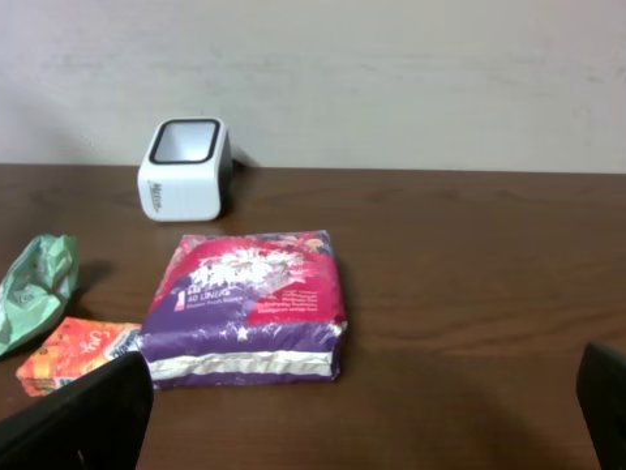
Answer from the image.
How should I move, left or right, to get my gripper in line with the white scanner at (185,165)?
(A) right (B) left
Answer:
(B)
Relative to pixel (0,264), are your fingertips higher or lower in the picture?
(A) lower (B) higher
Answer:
(A)
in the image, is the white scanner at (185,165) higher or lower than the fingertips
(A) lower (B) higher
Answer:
(B)
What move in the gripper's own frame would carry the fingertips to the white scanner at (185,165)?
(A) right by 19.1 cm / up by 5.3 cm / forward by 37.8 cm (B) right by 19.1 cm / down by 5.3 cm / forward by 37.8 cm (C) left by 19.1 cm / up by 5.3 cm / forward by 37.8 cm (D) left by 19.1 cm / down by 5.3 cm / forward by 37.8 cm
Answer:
(D)
